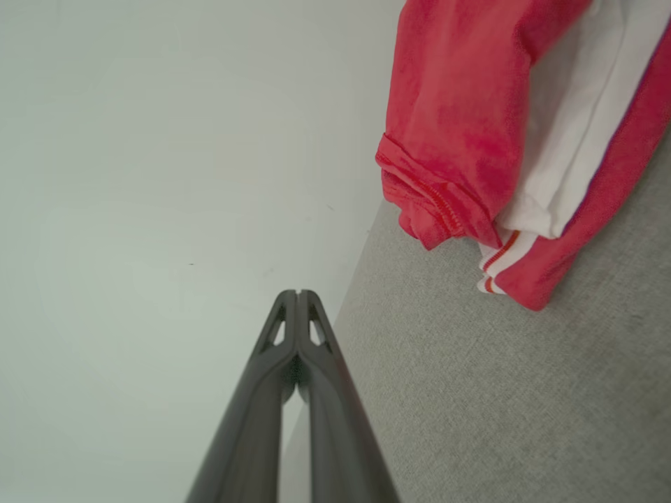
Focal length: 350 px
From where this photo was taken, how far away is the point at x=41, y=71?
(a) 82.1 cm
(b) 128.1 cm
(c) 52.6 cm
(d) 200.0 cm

(c) 52.6 cm

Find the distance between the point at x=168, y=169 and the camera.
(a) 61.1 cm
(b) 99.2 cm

(a) 61.1 cm

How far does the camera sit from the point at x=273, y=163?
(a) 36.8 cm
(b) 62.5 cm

(b) 62.5 cm

